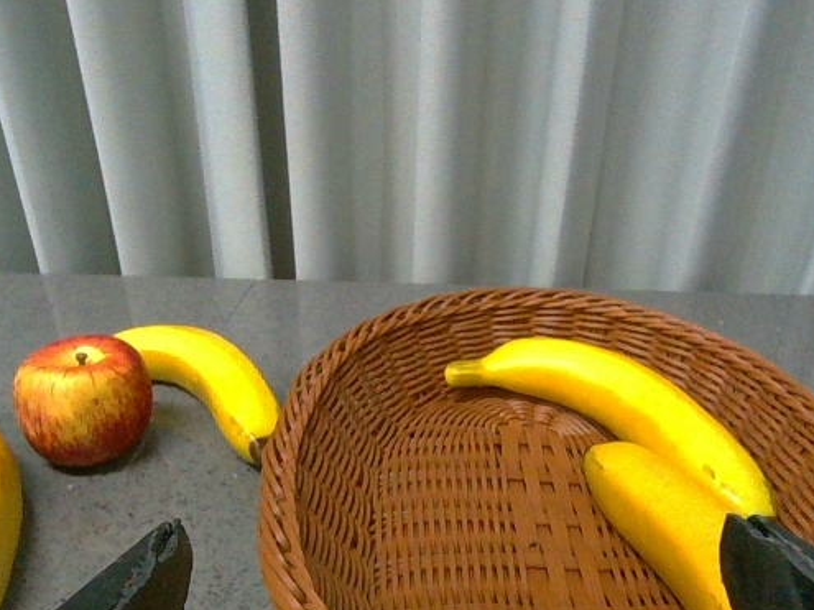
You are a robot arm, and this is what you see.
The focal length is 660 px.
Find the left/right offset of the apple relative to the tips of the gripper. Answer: That's 16.7 cm left.
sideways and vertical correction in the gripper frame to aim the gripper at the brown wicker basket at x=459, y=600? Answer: Move 2.4 cm right and 14.9 cm down.
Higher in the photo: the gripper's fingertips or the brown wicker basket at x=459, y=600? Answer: In the photo, the gripper's fingertips appear higher than the brown wicker basket at x=459, y=600.
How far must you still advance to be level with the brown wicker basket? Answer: Estimated 12.0 cm.
